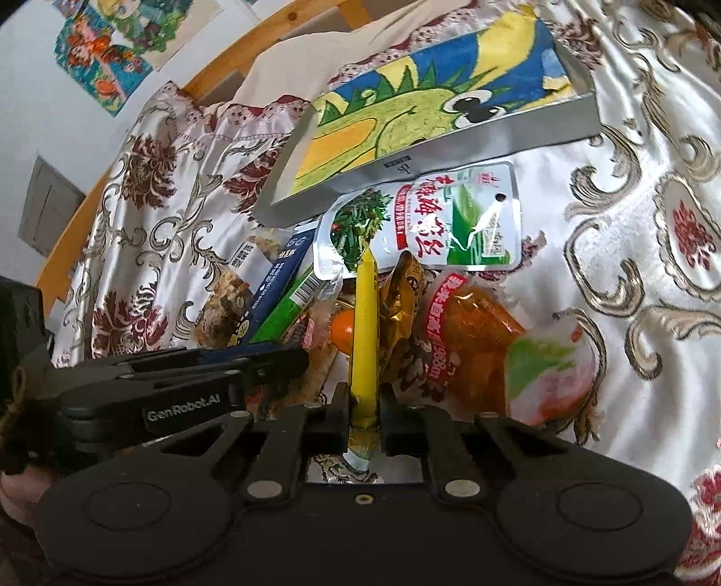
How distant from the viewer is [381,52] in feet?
1.420

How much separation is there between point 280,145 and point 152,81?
1.995 ft

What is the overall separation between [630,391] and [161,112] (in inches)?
31.69

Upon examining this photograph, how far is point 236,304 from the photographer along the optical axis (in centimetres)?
29.8

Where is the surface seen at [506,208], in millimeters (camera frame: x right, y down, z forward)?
(94, -68, 203)

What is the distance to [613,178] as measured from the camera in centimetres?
17.0

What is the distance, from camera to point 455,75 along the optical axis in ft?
1.088

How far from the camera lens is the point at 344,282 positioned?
25.2cm

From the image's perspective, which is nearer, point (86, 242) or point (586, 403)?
point (586, 403)

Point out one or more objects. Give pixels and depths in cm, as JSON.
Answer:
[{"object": "tray", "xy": [495, 139], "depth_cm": 21.5}]

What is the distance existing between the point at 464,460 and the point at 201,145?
67.1 cm

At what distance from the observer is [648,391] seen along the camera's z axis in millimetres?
116

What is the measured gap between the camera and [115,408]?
98mm

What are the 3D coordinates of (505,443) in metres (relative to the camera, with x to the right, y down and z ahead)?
(0.033, 0.031, 0.070)

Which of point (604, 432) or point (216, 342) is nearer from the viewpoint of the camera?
point (604, 432)

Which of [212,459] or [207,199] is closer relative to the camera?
[212,459]

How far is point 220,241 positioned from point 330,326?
0.238 metres

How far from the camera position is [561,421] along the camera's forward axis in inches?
5.19
